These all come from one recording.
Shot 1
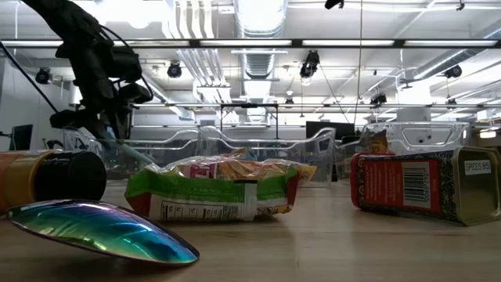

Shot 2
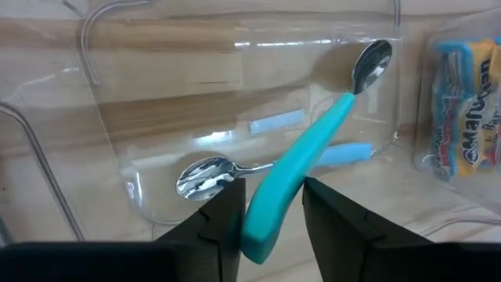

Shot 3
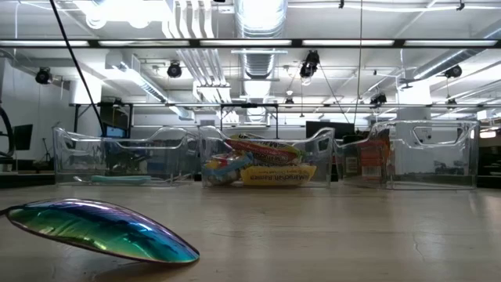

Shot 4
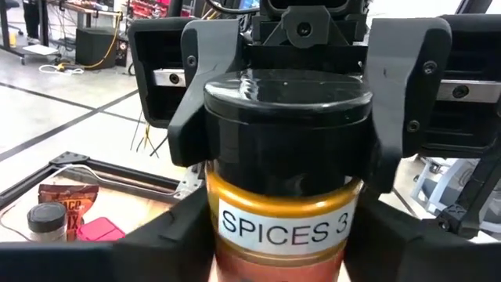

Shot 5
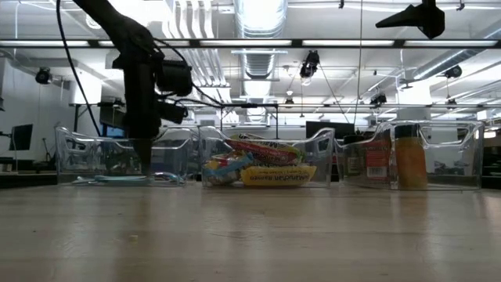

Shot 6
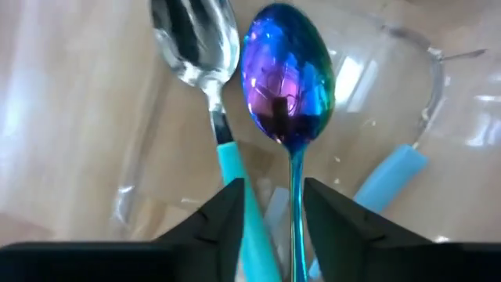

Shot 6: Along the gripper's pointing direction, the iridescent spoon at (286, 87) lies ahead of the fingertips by 0.5 in.
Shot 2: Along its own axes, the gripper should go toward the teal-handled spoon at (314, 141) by 0.6 in right and 0.8 in up.
